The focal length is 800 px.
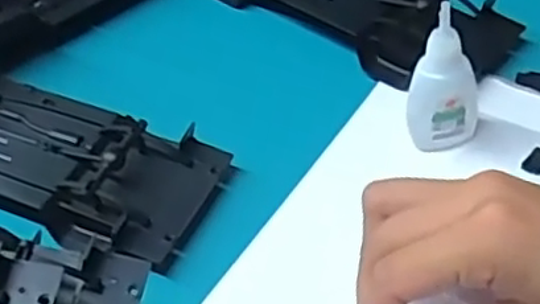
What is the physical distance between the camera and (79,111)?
0.423 m

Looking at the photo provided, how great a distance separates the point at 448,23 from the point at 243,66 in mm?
159

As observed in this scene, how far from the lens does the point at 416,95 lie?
15.18 inches

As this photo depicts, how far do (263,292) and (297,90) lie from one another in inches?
5.97

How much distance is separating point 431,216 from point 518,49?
19.9 centimetres

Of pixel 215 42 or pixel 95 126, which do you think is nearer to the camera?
pixel 95 126

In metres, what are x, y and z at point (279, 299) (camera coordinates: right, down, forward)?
(0.004, 0.064, 0.351)

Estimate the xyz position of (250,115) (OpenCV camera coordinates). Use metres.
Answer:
(-0.012, -0.021, 0.470)

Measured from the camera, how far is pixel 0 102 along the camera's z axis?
1.417 ft

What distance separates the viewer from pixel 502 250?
0.267 metres

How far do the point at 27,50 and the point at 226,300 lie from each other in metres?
0.210

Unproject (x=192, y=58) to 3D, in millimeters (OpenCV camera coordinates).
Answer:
(-48, -58, 497)

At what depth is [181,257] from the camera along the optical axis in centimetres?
38.1

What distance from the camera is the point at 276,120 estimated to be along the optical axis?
0.464m

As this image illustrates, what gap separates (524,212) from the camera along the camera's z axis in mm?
271

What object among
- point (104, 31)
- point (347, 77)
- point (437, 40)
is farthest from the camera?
point (104, 31)

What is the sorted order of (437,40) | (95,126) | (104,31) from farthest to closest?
(104,31)
(95,126)
(437,40)

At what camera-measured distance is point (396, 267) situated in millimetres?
289

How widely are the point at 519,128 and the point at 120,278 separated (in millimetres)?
218

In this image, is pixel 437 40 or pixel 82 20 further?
pixel 82 20

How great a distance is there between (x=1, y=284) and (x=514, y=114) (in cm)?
26.7

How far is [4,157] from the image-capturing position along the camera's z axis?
0.407 metres
